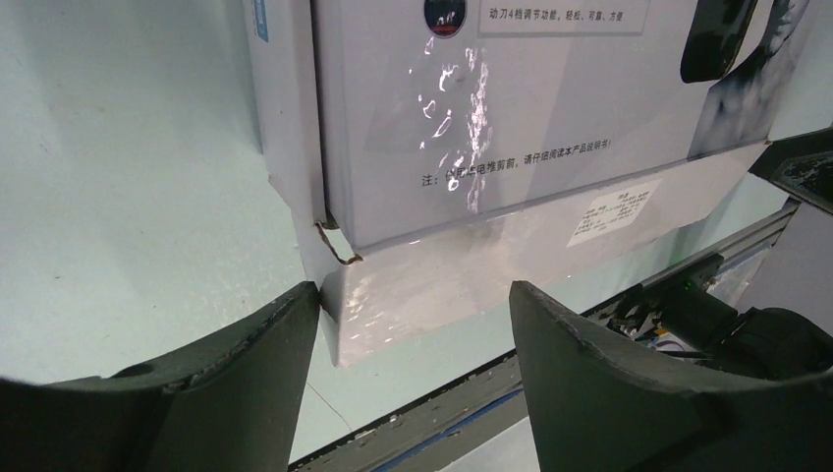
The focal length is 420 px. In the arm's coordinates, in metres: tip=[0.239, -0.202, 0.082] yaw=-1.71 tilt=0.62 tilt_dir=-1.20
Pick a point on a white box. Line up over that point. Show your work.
White box: at (455, 93)
Going straight down, the gripper lands at: (414, 290)
Gap right in the image ≈ 0.009 m
Gap up in the image ≈ 0.068 m
Image right, in the arm's axes = (cos(yaw), sin(yaw)) = (cos(-1.71), sin(-1.71)) = (-0.139, -0.990)
Image up, in the arm's axes = (-sin(yaw), cos(yaw)) = (0.990, -0.139)
Move = gap right · image right + gap up · image up = 0.009 · (-0.139, -0.990) + 0.068 · (0.990, -0.139) = (0.066, -0.018) m
Goal = tip + move = (0.239, -0.202) + (0.066, -0.018) = (0.305, -0.220) m
Length of the move = √(0.066² + (-0.018)²) = 0.068 m
Already lined up (within 0.02 m)? 0.068 ≥ 0.02, so no
